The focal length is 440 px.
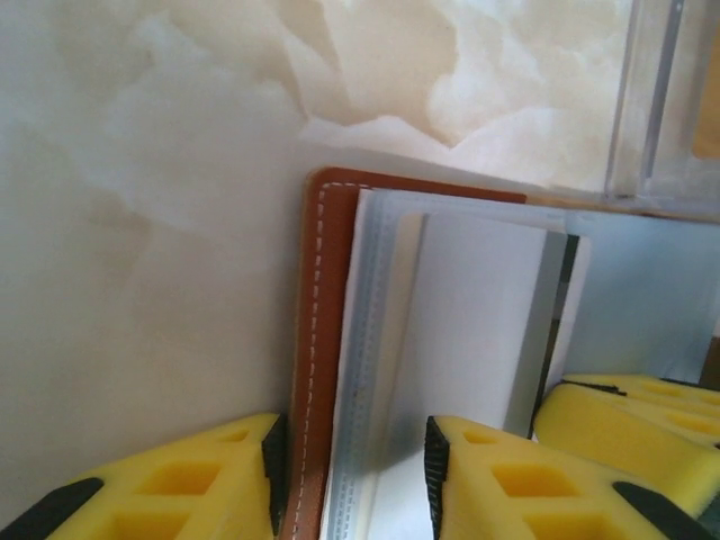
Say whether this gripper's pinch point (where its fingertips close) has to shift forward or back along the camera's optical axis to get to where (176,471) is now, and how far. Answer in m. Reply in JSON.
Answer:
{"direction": "back", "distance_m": 0.024}

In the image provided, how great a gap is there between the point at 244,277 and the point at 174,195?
0.019 m

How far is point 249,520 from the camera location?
6.8cm

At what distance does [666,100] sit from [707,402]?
86 millimetres

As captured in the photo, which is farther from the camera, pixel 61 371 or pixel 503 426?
pixel 503 426

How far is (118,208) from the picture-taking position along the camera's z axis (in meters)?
0.071

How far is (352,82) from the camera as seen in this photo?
0.278 ft

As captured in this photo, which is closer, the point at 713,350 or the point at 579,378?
the point at 579,378

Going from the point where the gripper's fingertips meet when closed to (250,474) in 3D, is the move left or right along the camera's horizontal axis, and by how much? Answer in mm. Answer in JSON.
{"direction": "left", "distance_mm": 17}

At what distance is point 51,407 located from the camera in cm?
7.3

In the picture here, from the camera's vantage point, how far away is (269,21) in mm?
75

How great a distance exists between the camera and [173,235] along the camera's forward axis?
76 mm

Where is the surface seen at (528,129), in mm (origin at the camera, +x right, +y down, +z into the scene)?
(43, -35, 108)

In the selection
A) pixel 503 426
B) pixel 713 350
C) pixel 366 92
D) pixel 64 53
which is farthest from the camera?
pixel 713 350

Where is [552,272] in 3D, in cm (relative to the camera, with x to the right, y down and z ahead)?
(4.9, 0.0, 10.9)

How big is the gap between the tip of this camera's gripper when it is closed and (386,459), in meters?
0.009

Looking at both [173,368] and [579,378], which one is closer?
[173,368]

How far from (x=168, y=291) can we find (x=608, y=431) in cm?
9.7

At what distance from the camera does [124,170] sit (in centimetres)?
7.0

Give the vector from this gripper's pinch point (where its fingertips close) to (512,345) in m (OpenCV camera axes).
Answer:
(0.038, -0.017, 0.013)

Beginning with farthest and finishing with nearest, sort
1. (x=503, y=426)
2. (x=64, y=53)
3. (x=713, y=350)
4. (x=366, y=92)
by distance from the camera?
(x=713, y=350)
(x=503, y=426)
(x=366, y=92)
(x=64, y=53)

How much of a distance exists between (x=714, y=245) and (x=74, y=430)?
0.606 feet

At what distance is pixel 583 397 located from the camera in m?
0.105

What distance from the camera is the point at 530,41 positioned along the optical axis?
0.102m

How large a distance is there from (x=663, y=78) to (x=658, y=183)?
31 mm

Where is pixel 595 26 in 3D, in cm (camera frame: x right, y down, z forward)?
(6.1, -6.2, 11.0)

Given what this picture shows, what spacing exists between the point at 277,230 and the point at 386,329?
0.094ft
